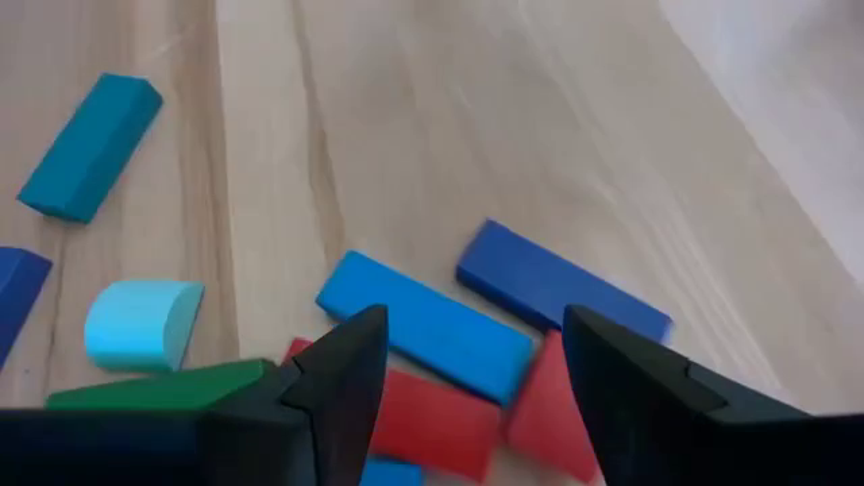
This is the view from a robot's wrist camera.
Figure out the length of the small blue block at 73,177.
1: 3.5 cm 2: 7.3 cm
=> 2
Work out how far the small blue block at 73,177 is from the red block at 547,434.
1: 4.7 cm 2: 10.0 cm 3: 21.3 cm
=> 3
